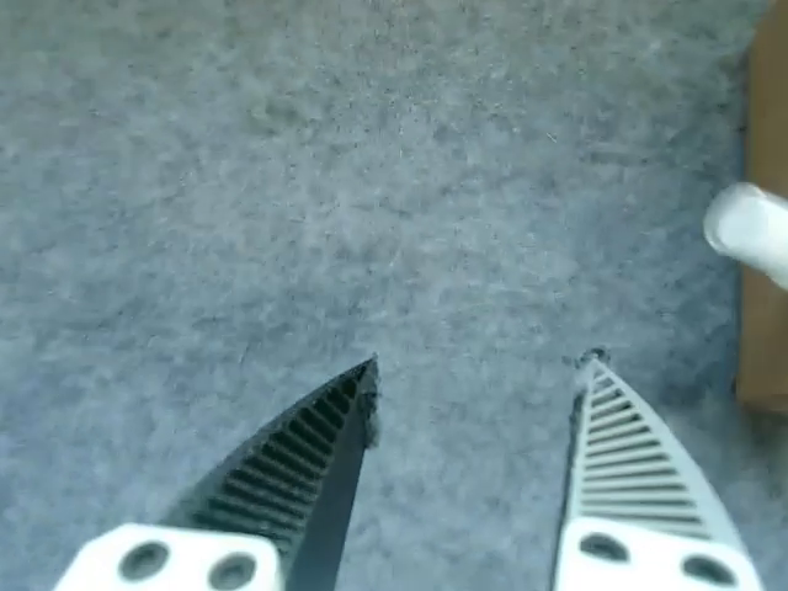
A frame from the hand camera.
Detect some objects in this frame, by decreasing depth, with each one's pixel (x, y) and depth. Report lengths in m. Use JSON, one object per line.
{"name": "brown cardboard box", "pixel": [762, 379], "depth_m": 0.176}
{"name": "white cylindrical object", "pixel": [745, 223], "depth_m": 0.142}

